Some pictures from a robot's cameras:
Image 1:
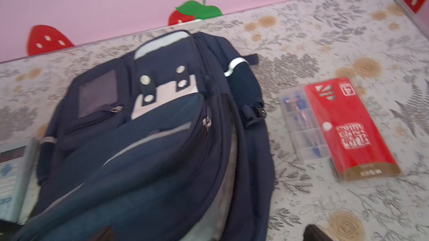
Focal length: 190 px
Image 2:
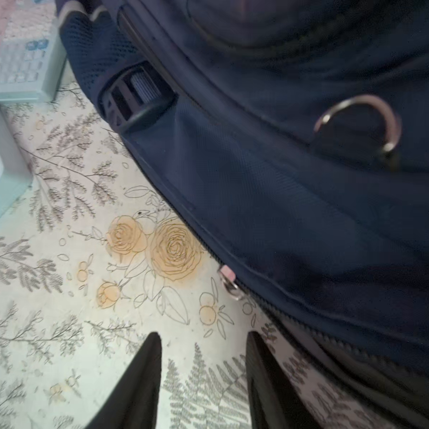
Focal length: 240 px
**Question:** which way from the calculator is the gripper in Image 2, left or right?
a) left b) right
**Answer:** b) right

